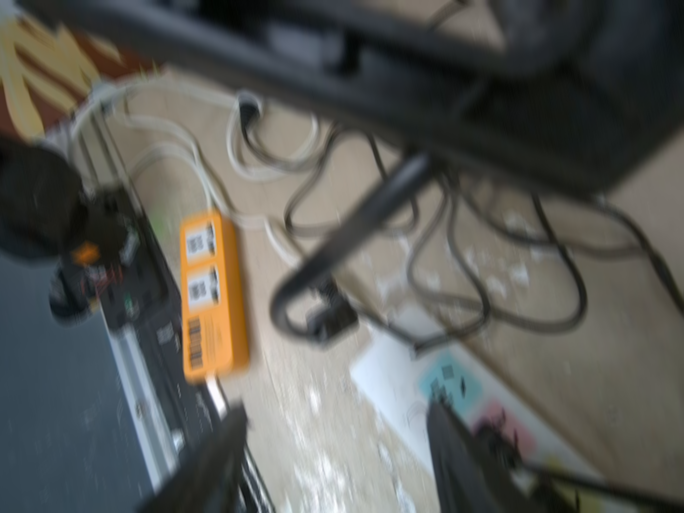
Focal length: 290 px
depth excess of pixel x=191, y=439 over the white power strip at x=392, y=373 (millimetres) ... 42
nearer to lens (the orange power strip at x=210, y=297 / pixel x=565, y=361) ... pixel x=565, y=361
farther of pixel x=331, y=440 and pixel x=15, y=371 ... pixel x=15, y=371
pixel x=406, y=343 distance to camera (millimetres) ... 229
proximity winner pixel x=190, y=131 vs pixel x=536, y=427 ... pixel x=536, y=427
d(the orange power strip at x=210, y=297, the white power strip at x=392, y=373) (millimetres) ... 181
